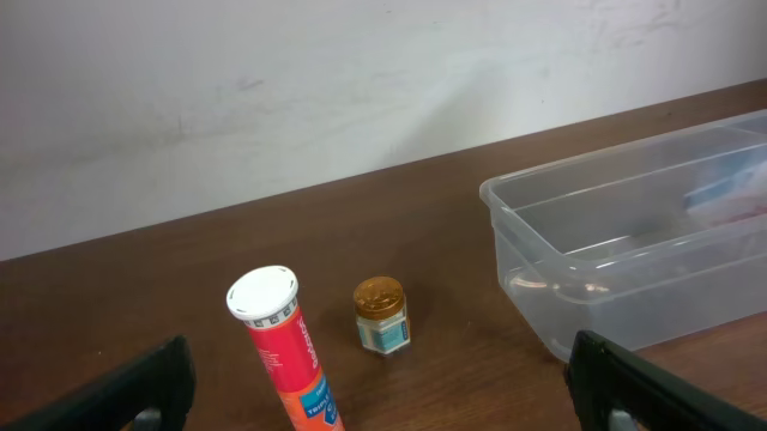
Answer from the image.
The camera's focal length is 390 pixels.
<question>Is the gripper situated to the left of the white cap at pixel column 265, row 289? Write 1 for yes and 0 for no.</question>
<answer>0</answer>
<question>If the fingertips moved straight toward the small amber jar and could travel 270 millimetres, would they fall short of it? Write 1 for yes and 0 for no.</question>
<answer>0</answer>
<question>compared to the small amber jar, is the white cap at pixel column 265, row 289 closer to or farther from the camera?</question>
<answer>Closer.</answer>
